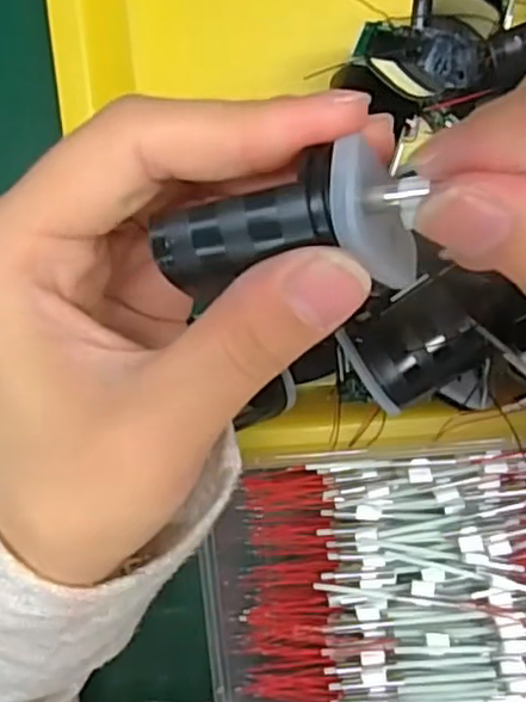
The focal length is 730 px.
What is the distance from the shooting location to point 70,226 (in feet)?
0.432

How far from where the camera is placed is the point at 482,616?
268 mm

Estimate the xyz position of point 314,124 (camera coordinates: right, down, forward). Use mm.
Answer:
(9, -38, 122)

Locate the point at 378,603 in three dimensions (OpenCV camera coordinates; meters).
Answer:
(0.044, 0.095, 0.279)

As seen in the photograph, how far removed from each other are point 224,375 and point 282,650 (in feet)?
0.661

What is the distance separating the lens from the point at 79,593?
16.3 centimetres

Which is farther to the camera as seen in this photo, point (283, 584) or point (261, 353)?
point (283, 584)

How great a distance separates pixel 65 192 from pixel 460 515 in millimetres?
202

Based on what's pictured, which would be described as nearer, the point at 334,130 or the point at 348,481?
the point at 334,130

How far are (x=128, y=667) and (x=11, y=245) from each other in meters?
0.264

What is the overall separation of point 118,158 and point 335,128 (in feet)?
0.124

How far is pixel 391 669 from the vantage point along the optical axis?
0.272 m

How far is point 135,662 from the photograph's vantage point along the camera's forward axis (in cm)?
34.0

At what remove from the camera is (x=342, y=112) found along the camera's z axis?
12.3 cm

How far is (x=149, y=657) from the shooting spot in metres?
0.341

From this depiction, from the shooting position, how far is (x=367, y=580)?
283mm

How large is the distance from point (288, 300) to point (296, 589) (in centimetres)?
20.6

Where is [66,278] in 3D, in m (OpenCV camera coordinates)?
(-0.037, -0.014, 0.137)

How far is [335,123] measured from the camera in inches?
4.83

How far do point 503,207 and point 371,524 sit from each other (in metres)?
0.193
